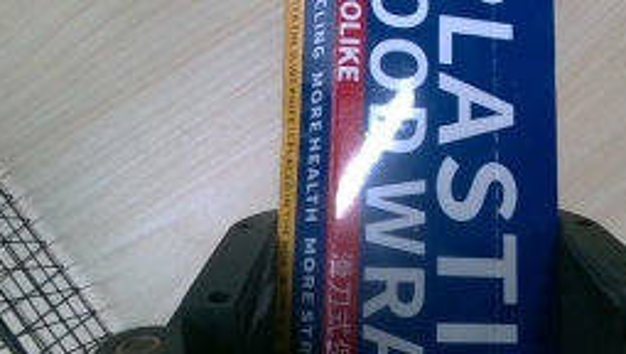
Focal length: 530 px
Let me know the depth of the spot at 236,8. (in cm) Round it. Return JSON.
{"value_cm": 27}
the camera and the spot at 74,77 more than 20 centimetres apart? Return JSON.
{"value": true}
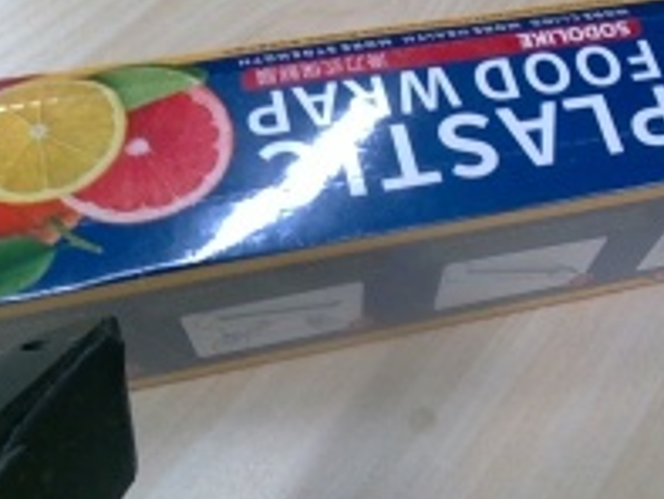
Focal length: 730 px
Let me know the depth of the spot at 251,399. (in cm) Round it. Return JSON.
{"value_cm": 17}
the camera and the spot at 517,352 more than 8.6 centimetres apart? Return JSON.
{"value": true}
